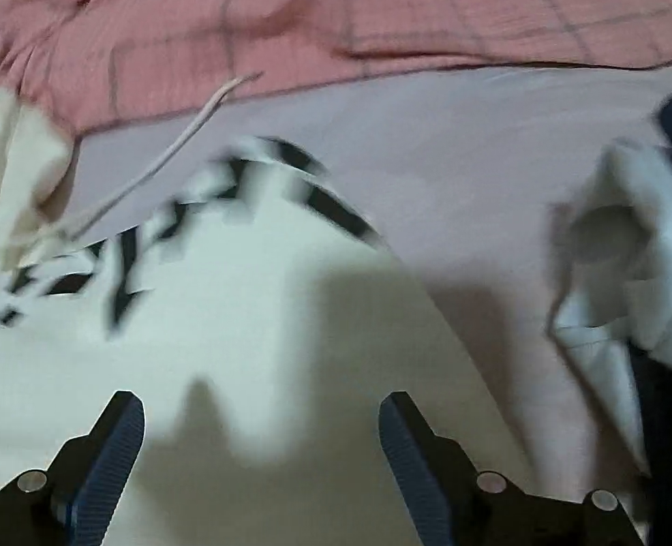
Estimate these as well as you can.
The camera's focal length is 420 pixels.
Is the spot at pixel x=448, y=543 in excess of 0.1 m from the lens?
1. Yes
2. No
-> 2
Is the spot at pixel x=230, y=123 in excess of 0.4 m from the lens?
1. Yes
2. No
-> 2
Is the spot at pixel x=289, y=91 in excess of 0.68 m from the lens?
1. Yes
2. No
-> 2
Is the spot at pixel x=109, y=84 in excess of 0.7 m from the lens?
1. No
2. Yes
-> 1
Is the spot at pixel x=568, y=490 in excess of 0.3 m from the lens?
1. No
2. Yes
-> 1
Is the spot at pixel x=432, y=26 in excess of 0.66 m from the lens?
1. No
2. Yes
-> 1
